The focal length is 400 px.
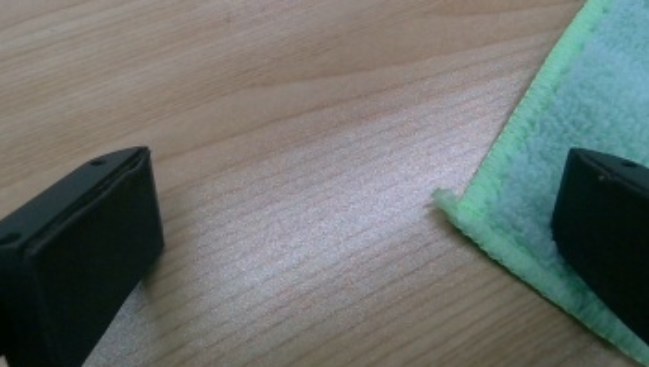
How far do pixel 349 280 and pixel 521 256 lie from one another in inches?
1.50

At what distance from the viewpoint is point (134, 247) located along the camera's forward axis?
7.5 centimetres

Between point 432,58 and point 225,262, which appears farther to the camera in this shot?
point 432,58

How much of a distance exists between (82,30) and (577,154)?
0.439 ft

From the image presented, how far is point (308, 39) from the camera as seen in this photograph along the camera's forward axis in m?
0.117

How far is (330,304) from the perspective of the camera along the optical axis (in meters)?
0.091

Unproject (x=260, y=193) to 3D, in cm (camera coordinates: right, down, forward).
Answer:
(-1.6, 0.2, 10.0)

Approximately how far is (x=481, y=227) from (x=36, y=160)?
0.111 m

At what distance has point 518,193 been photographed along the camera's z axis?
3.53 inches

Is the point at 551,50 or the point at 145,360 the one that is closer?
the point at 145,360

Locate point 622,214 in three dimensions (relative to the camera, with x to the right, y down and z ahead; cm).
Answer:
(5.2, 0.5, 7.0)

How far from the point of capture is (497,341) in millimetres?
89

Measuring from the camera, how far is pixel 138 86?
11.0 centimetres

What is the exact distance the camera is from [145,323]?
0.089m

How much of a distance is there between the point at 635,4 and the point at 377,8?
0.080 meters

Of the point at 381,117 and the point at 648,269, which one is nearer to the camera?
the point at 648,269

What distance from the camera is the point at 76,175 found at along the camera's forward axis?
0.230 feet

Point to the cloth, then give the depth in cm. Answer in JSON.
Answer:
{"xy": [642, 76], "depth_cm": 10.0}
